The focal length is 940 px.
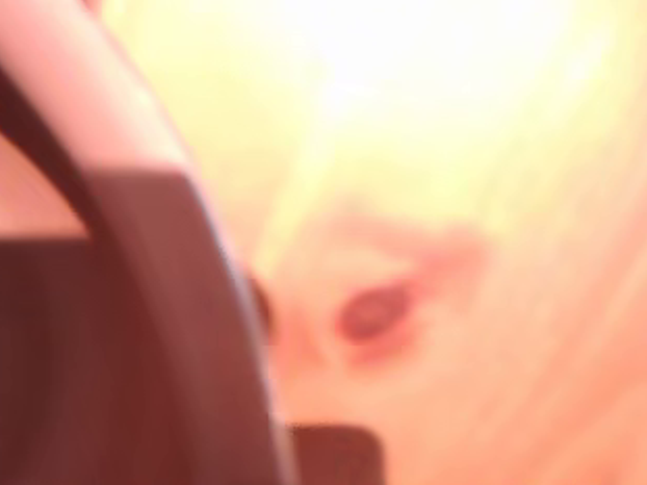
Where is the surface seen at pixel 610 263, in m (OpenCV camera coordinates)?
(0.062, 0.005, 0.215)

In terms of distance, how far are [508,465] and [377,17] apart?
10.4cm

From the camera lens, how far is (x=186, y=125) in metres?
0.204

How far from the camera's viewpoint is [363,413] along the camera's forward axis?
21.5 centimetres

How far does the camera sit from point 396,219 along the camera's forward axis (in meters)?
0.210

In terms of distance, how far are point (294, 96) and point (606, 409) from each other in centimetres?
9.9

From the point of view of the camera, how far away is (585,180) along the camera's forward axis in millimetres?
213

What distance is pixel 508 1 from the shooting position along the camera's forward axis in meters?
0.207

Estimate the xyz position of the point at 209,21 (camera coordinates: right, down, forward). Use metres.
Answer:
(-0.024, -0.047, 0.201)

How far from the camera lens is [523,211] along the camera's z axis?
212 mm

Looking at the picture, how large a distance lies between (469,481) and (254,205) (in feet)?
0.264

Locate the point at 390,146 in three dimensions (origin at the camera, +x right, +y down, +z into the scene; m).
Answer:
(0.014, -0.020, 0.208)

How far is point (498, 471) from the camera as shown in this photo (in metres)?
0.219

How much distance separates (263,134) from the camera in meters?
0.205

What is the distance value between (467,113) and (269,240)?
5.0 cm

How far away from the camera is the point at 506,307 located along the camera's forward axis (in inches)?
8.45

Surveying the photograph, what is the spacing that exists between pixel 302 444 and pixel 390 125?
0.242ft
